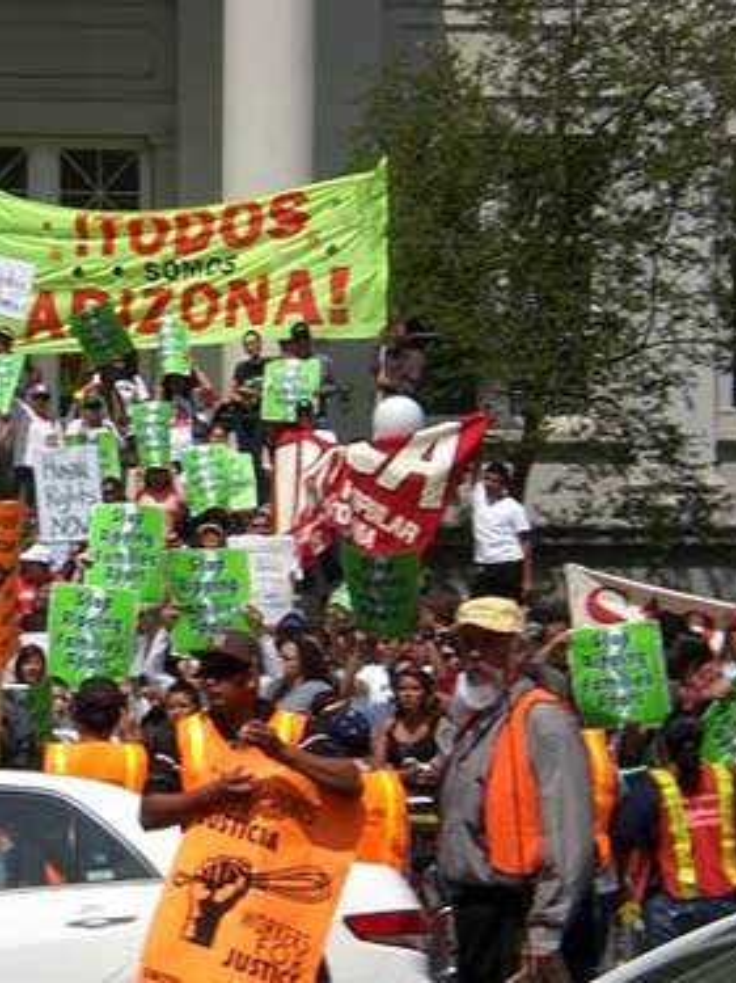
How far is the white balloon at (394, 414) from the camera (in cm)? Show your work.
Edges: (371, 417), (424, 417)
True size: about 36.0 cm
Size in the image = 424 - 371 = 53 px
Focal length: about 2950 px
Depth = focal length * true size / size in the image = 2950 * 36.0 / 53 = 2003.8 cm
